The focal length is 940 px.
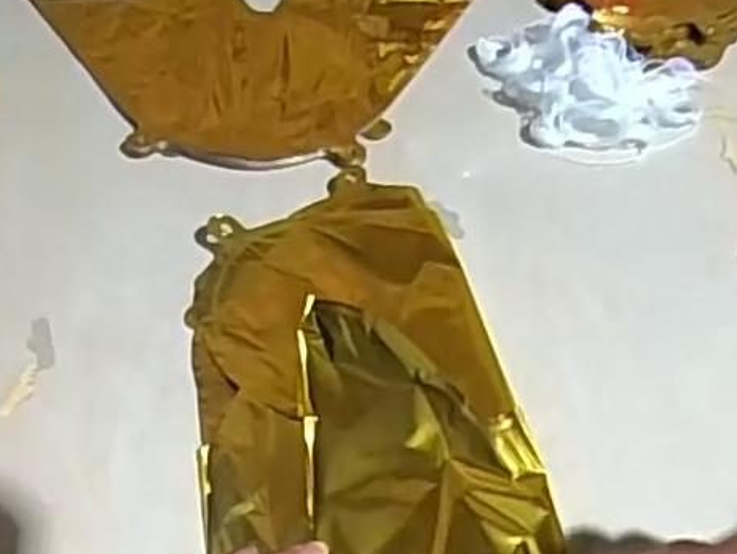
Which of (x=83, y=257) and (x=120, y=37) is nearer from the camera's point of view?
(x=83, y=257)

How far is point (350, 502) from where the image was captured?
1.181ft

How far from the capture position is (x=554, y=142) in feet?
1.653

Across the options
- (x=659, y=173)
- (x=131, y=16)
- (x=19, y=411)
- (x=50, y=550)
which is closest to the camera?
(x=50, y=550)

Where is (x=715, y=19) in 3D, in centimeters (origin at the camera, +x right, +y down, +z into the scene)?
(20.4, -15.1, 56.4)

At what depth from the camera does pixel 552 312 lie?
1.419ft

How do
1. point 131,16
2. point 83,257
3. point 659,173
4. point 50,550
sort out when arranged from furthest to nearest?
point 131,16
point 659,173
point 83,257
point 50,550

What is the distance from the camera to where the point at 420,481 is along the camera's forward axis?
1.205 feet

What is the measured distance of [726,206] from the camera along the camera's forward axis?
48.6cm

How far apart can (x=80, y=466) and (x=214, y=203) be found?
0.151 m

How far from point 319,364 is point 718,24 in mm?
340

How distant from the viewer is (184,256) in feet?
1.445

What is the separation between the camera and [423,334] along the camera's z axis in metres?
0.409

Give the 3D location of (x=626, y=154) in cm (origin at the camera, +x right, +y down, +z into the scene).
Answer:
(13.6, -6.5, 50.3)

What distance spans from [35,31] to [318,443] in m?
0.316

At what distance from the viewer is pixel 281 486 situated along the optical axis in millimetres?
365

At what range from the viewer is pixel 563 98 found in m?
0.502

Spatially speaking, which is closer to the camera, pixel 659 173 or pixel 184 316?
pixel 184 316

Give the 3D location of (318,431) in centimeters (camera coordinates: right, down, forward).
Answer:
(-2.0, 6.2, 37.7)

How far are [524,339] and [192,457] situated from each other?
15.4 cm

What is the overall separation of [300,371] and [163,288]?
8.2 cm

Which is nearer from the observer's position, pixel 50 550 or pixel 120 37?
pixel 50 550

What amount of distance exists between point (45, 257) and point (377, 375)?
0.561ft
